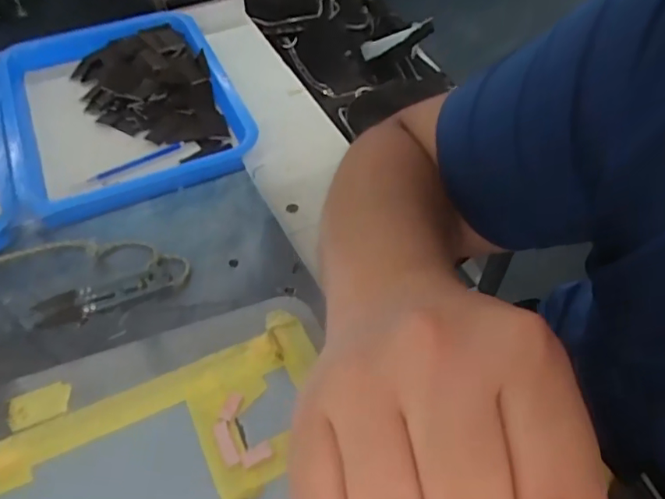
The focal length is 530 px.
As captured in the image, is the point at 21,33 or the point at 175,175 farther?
the point at 21,33

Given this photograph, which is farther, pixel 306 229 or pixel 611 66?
pixel 306 229

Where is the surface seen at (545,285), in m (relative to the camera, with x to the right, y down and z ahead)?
(0.232, 0.040, 0.577)

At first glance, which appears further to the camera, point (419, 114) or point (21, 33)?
point (21, 33)

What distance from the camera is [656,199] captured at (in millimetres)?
257

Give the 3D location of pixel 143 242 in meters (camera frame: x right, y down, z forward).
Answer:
(-0.158, -0.005, 0.447)

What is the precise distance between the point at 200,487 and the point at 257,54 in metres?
0.509

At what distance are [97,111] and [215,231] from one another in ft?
0.755

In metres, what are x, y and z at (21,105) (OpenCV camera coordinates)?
(-0.327, -0.151, 0.574)

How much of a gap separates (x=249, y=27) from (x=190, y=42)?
0.344 feet

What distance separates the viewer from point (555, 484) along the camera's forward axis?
12.2cm

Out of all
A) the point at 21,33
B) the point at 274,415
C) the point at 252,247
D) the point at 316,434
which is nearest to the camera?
the point at 316,434

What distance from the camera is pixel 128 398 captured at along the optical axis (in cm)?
36.4

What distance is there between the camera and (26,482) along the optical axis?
0.329 metres

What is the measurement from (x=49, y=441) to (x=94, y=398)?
0.037m

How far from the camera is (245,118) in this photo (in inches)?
21.17

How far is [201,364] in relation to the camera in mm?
380

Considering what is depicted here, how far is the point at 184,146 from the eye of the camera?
0.546 m

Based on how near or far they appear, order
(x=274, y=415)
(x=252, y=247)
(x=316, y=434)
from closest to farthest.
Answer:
(x=316, y=434) < (x=274, y=415) < (x=252, y=247)

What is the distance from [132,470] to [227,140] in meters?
0.333

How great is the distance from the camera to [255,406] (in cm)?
35.8

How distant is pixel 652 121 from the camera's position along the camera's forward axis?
24.2 centimetres

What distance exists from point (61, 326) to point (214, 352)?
121 mm
